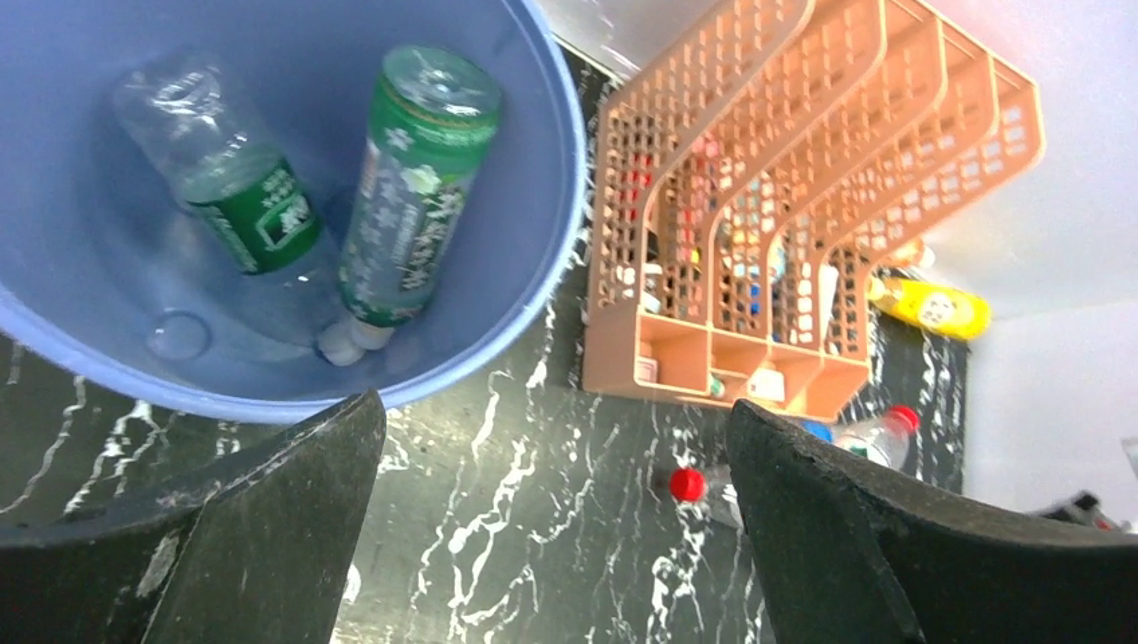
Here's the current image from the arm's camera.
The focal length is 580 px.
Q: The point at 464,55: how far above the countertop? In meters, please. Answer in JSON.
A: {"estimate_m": 0.226}
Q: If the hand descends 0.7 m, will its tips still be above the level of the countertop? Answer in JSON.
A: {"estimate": false}
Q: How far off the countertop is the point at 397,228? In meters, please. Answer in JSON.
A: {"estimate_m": 0.179}
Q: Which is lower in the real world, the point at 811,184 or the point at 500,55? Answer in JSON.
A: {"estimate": "point at 811,184"}
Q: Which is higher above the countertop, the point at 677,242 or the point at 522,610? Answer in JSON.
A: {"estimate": "point at 677,242"}
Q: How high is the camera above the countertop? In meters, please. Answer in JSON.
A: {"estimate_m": 0.493}
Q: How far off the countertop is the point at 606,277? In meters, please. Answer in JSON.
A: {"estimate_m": 0.024}
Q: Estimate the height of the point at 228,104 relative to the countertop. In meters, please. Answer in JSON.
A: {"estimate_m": 0.159}
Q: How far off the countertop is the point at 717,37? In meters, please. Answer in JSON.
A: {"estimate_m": 0.179}
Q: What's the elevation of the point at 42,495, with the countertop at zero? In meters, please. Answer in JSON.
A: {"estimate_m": 0.000}
